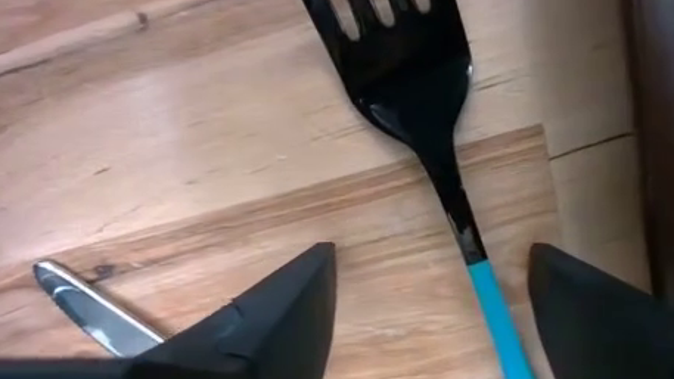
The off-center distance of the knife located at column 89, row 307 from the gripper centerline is 8.6 cm to the left.
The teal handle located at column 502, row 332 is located 2.3 cm from the end effector's fingertips.
